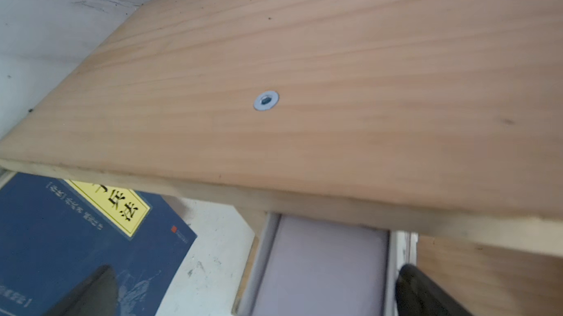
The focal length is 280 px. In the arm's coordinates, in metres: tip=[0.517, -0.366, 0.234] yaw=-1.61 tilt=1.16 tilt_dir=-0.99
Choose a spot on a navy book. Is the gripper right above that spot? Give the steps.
Navy book: pixel (42, 229)
Where the gripper would land: (1, 223)
Error right in the picture ≈ 0.024 m
Error up in the picture ≈ -0.008 m
Picture right, in the arm's axes = (cos(yaw), sin(yaw)) = (cos(-1.61), sin(-1.61)) = (-0.039, -0.999)
Picture up, in the arm's axes = (-sin(yaw), cos(yaw)) = (0.999, -0.039)
Move = error right × picture right + error up × picture up = 0.024 × (-0.039, -0.999) + (-0.008) × (0.999, -0.039) = (-0.009, -0.024) m
New position = tip + move = (0.517, -0.366) + (-0.009, -0.024) = (0.508, -0.390) m
Length of the move = √((-0.009)² + (-0.024)²) = 0.026 m
Lined up (within 0.02 m)? 0.026 ≥ 0.02, so no
